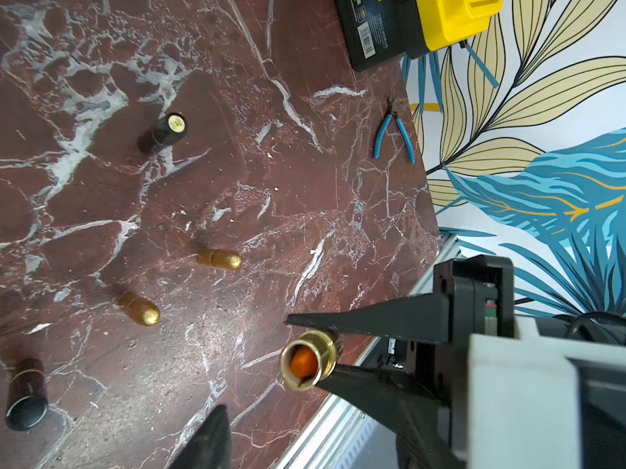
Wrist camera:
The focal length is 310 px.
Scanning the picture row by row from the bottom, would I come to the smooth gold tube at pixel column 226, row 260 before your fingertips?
no
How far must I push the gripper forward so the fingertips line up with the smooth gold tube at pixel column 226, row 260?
7.6 in
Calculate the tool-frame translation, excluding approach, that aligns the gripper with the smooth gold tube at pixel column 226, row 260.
left 3.2 in and down 2.4 in
